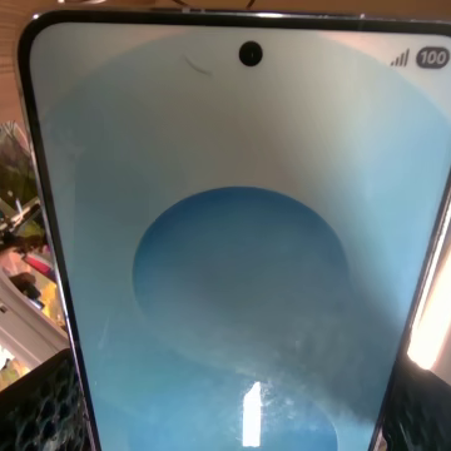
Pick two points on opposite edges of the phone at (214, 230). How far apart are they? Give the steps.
True size ≈ 7.1 cm
Opposite edges: (49, 230), (444, 230)
Size in pixels = 444 - 49 = 395 px
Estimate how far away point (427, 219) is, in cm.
7.1
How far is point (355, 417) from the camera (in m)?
0.091
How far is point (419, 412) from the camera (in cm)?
7.5
